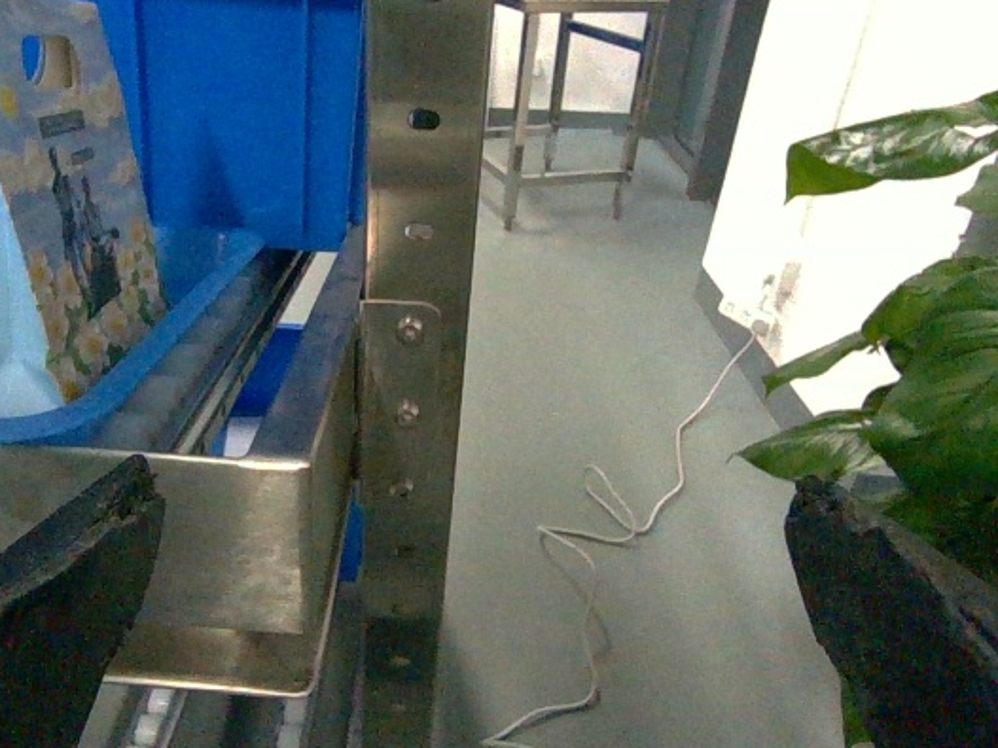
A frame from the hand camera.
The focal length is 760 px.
[request] Left or right of the gripper: the flower gift bag @ (40, 281)?
[reply] The flower gift bag @ (40, 281)? left.
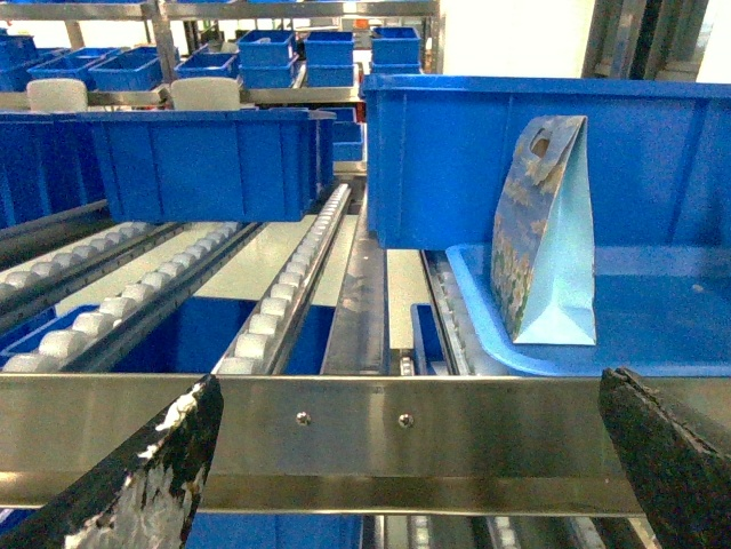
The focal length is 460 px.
[request] Left or right of the gripper: the bag?
[reply] The bag? right.
